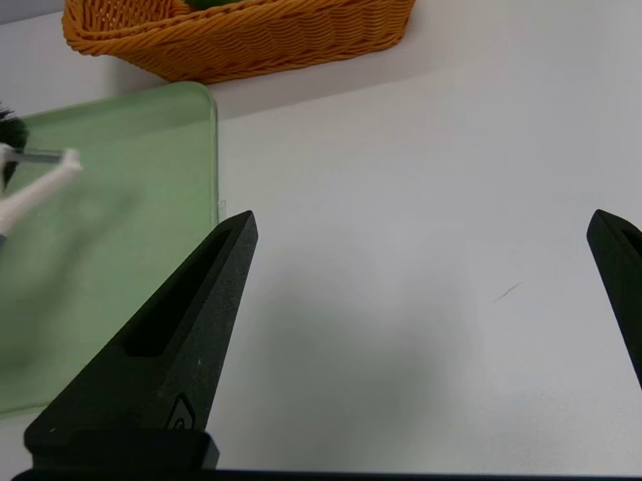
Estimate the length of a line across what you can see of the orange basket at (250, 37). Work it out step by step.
True size ~ 25.9 cm
Opposite edges: (67, 41), (398, 41)
Size in the image = 398 - 67 = 331 px
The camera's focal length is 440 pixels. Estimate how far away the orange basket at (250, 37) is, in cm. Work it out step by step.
Distance = focal length * true size / size in the image = 440 * 25.9 / 331 = 34.4 cm
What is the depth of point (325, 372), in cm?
28.2
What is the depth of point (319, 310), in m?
0.300
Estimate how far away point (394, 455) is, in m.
0.257
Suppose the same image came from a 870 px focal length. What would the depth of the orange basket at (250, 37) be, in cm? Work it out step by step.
Distance = focal length * true size / size in the image = 870 * 25.9 / 331 = 68.1 cm
